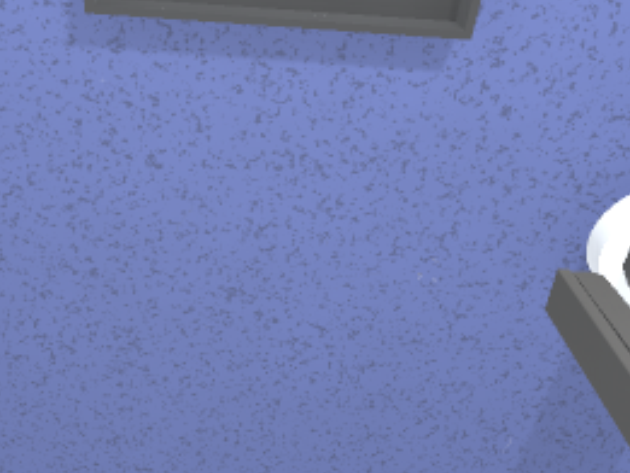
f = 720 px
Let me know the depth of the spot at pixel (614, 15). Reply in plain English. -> From the look of it, the spot at pixel (614, 15) is 42.5 cm from the camera.
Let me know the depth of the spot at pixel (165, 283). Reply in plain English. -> From the look of it, the spot at pixel (165, 283) is 50.3 cm from the camera.
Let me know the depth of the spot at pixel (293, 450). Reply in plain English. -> From the look of it, the spot at pixel (293, 450) is 61.3 cm from the camera.
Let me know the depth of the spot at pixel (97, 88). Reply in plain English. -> From the look of it, the spot at pixel (97, 88) is 41.1 cm from the camera.
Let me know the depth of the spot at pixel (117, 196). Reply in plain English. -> From the look of it, the spot at pixel (117, 196) is 45.7 cm from the camera.
